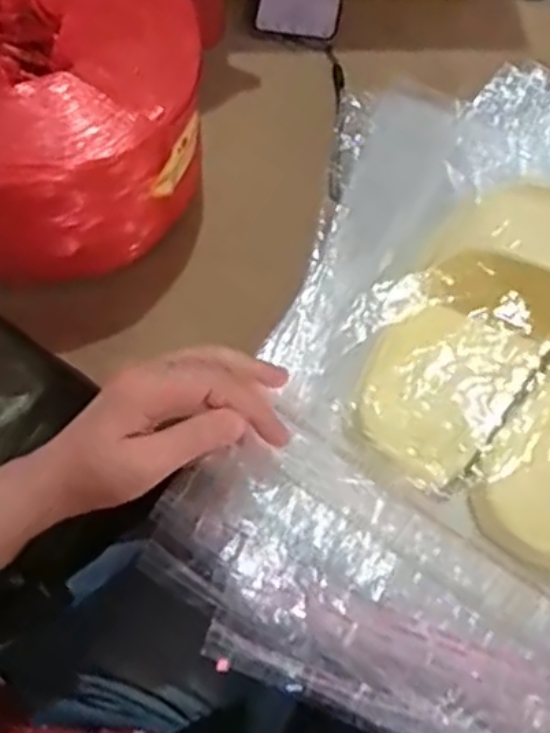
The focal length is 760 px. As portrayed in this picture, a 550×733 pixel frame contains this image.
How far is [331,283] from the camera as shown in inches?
20.93

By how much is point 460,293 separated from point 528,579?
16.5 cm

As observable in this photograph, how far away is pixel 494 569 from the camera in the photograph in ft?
1.521

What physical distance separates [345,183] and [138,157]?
16.2 cm

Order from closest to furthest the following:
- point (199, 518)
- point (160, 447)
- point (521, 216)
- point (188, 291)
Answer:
1. point (160, 447)
2. point (199, 518)
3. point (521, 216)
4. point (188, 291)

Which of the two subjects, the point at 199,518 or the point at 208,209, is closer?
the point at 199,518

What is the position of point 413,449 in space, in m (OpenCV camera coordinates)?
(0.076, 0.045, 0.446)

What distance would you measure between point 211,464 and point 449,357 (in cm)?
15.4

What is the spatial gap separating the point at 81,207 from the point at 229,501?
0.214 meters

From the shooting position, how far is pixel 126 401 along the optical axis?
16.01 inches

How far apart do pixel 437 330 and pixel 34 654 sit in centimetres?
35.9

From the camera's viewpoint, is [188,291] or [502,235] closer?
[502,235]

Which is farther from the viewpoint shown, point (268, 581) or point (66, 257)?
point (66, 257)

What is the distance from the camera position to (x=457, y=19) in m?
0.701

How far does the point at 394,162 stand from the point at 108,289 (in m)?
0.236

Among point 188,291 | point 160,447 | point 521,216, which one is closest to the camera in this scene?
point 160,447

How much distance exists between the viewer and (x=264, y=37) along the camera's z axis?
0.686 m

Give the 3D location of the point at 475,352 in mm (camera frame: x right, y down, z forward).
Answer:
(114, -10, 457)

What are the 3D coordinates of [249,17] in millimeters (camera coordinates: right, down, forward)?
(-23, -329, 690)

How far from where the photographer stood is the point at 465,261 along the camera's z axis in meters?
0.493

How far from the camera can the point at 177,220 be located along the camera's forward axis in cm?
58.0

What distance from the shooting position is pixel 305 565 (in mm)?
451

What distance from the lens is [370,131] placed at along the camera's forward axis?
58.5cm
